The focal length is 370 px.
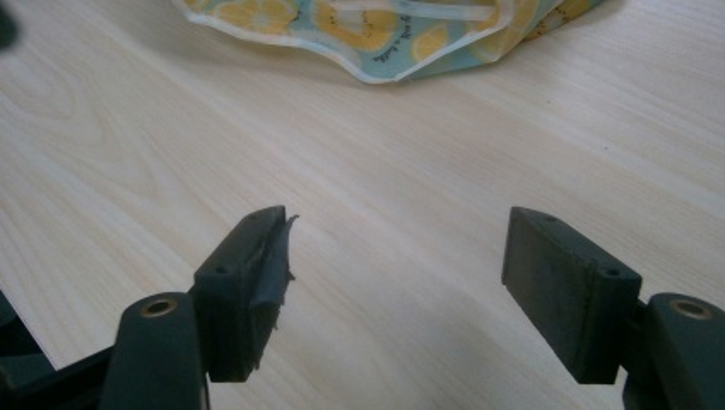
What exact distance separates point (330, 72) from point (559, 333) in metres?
0.16

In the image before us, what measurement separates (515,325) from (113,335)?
141mm

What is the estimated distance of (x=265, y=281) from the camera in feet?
0.26

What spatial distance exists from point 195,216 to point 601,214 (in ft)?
0.53

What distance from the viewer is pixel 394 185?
155mm

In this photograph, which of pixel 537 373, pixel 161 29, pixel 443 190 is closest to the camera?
pixel 537 373

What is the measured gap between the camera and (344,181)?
0.16 metres

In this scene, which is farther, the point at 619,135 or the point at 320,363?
the point at 619,135

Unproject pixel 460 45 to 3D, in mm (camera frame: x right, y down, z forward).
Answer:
(46, -75, 173)

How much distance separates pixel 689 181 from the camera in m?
0.15

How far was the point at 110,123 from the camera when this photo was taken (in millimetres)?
183

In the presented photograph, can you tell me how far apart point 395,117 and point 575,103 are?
8.3cm

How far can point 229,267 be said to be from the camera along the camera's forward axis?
68 mm

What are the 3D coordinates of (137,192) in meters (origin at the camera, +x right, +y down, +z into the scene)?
(-0.098, -0.005, 0.162)

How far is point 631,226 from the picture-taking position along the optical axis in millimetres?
140

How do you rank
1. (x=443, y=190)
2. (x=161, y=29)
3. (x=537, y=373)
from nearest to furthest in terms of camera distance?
1. (x=537, y=373)
2. (x=443, y=190)
3. (x=161, y=29)

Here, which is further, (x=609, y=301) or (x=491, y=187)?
(x=491, y=187)

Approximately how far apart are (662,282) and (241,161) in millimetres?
170

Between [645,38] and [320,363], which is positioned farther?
[645,38]

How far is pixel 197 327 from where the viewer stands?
6.5 cm

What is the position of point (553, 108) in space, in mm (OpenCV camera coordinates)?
(88, -44, 170)

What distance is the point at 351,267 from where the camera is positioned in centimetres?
13.9

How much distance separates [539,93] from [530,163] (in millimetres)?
42
